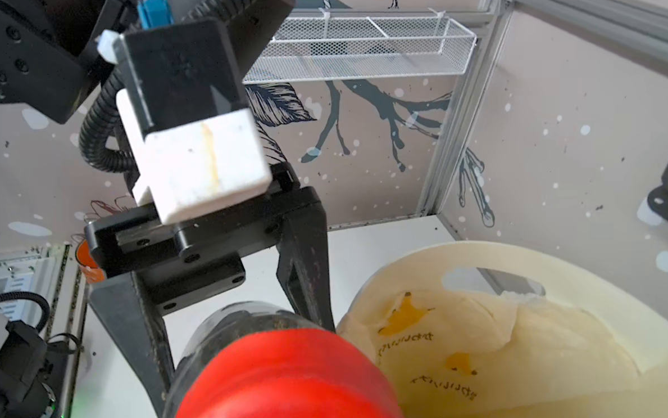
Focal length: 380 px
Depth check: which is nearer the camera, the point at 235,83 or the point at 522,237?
point at 235,83
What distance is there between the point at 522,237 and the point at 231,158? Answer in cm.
71.1
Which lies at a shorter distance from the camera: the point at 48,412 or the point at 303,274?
point at 303,274
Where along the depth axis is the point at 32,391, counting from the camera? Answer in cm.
40.3
